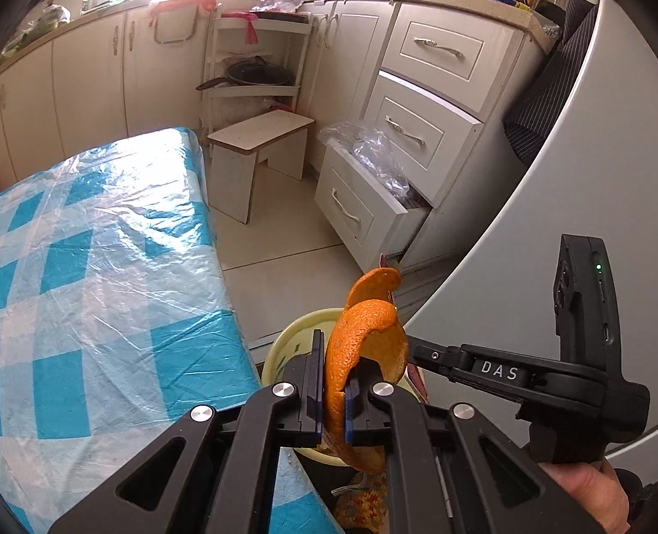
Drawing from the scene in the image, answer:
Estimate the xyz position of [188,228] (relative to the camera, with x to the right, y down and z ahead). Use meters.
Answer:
(-0.109, -0.030, 0.183)

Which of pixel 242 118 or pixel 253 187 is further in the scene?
pixel 242 118

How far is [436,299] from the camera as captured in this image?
401 millimetres

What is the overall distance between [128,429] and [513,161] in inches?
29.24

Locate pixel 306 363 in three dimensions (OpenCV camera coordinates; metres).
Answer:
(-0.009, 0.037, 0.096)

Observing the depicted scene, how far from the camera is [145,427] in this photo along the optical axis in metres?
0.091

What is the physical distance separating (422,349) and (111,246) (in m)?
0.246

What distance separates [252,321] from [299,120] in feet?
2.236

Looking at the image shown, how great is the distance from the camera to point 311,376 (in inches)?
3.47

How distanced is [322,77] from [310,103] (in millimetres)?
134

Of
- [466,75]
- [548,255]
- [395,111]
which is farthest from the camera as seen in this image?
[395,111]

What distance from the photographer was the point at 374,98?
584 millimetres

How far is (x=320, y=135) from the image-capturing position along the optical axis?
0.589m

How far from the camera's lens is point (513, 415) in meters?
0.295

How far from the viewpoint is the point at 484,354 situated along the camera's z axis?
0.103 metres

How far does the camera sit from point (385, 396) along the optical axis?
0.244ft

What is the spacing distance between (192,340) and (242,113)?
1040 mm

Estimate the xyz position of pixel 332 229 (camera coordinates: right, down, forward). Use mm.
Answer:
(12, -124, 875)

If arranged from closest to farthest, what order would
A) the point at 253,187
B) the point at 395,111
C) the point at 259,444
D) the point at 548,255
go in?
the point at 259,444 < the point at 548,255 < the point at 395,111 < the point at 253,187

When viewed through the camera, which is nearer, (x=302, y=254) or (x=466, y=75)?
(x=466, y=75)

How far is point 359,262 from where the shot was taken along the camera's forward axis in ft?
2.206

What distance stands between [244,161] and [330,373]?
700 mm

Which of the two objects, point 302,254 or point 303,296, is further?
point 302,254
